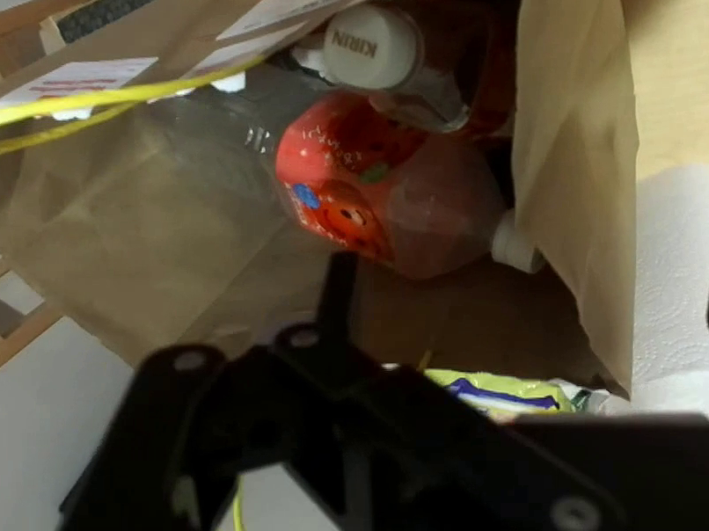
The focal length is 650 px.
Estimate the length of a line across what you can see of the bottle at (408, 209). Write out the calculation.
True span ≈ 7.5 cm
Endpoints: (385, 262), (442, 135)
Span in the image = sqrt((442 - 385)^2 + (262 - 135)^2) = 139 px
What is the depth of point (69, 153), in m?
0.423
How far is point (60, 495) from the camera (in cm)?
112.0
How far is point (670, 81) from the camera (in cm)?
58.9
